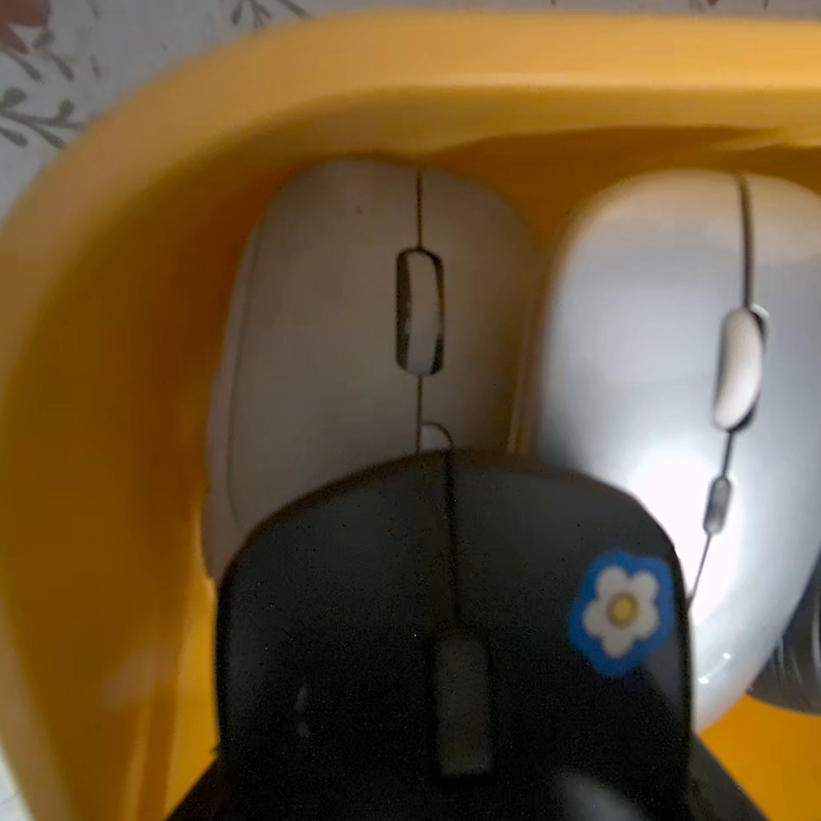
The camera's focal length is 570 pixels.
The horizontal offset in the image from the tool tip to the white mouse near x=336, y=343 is 0.017 meters to the left.
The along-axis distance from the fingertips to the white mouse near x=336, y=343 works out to 0.016 meters.
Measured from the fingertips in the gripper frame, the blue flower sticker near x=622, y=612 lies 0.018 meters to the right, 0.044 meters up and 0.016 meters back.
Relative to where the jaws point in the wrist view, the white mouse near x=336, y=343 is 0.061 meters up.
